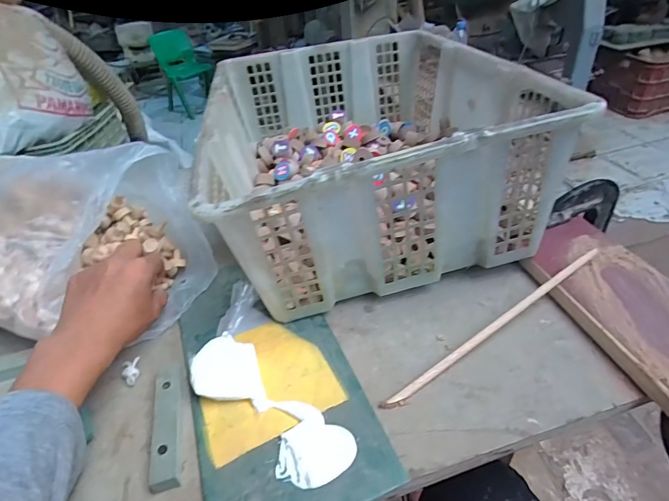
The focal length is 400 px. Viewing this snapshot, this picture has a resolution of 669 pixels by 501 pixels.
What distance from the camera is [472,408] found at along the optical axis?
342 mm

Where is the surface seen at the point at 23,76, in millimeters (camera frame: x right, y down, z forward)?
(-737, -412, 959)

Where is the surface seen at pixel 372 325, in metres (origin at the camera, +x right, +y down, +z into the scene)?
(0.040, 0.078, 0.420)

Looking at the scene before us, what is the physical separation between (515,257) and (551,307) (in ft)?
0.203

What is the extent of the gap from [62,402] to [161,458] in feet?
0.282

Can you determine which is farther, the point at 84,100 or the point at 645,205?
the point at 645,205

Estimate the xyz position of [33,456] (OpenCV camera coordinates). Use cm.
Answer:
(-19.4, 13.3, 26.1)

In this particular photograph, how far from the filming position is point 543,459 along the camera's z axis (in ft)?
3.305

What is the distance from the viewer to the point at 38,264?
0.409 m

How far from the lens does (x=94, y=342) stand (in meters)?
0.328

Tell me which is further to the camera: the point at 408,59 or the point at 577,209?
the point at 408,59

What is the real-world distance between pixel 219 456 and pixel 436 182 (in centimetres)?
29.0

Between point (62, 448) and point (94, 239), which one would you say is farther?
point (94, 239)

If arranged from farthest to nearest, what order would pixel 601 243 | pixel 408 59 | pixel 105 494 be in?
pixel 408 59 > pixel 601 243 > pixel 105 494

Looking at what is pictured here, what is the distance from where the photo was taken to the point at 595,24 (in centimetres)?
151.6

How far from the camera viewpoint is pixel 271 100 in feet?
2.283

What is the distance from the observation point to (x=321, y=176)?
12.29 inches

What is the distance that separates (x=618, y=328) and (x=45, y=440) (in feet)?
1.519

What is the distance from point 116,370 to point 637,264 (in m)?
0.537

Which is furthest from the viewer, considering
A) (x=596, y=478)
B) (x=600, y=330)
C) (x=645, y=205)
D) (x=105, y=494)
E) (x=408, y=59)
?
(x=645, y=205)

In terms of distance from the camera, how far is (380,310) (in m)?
0.434

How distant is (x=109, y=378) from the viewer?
0.395m

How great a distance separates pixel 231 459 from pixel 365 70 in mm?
625
